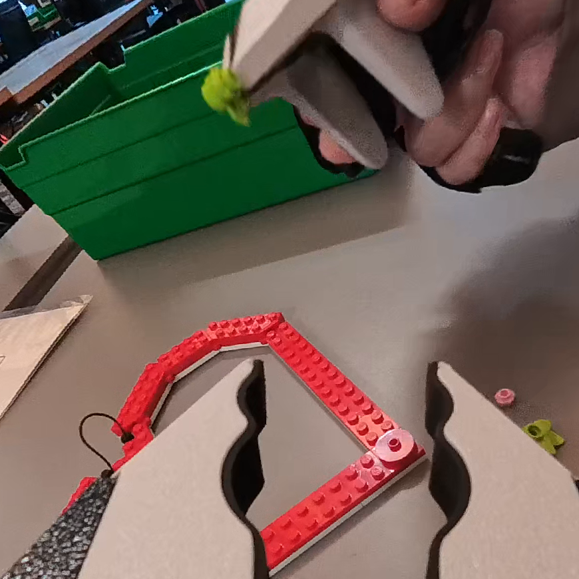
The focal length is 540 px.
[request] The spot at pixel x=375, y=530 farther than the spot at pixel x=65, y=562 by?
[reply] around 0.110m
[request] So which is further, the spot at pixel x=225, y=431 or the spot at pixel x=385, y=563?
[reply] the spot at pixel x=385, y=563
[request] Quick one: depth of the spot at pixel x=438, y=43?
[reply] around 0.207m
